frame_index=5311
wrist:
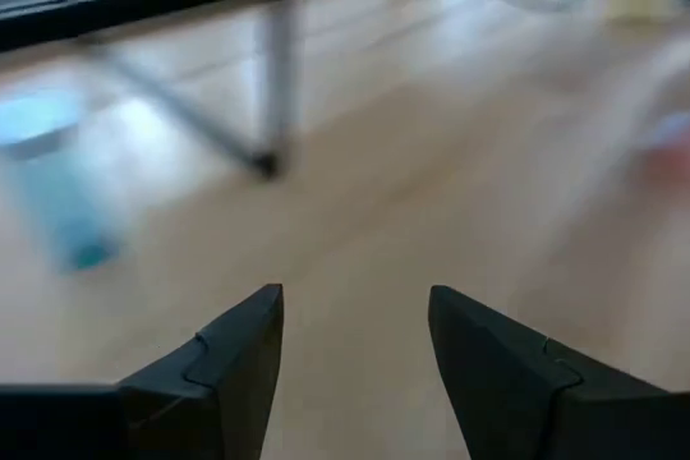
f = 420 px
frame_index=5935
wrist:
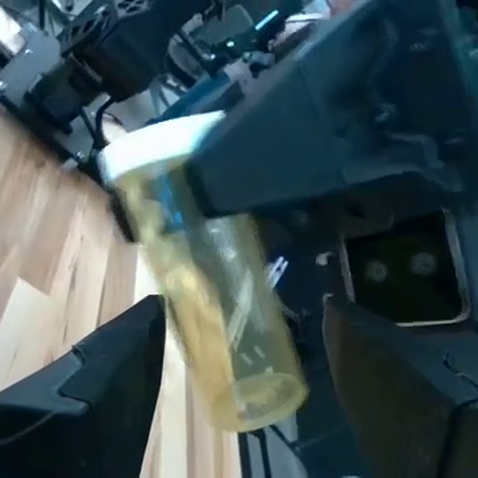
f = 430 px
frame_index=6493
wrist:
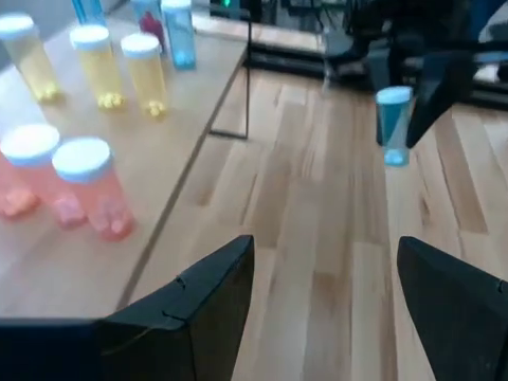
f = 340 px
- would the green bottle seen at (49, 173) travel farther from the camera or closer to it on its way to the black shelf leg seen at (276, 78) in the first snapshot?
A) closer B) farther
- B)
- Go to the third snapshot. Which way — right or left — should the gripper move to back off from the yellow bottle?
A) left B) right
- B)
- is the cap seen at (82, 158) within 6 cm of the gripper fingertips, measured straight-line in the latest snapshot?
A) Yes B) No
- B)
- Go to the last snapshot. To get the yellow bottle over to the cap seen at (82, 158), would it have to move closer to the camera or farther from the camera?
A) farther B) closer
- B)
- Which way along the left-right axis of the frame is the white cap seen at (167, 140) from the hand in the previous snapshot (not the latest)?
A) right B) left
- B)
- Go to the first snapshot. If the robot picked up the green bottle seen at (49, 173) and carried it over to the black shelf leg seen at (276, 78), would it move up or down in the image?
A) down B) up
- B)
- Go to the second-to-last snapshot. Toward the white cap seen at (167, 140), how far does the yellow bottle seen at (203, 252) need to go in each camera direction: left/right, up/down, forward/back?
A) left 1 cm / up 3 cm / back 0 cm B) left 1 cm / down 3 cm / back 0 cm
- A)
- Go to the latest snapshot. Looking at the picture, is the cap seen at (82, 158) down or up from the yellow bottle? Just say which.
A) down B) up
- A)
